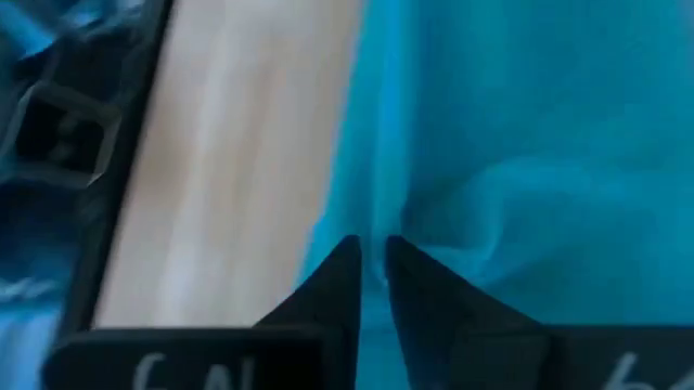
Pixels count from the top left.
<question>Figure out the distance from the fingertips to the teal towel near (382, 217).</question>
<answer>1.3 inches in a straight line.</answer>
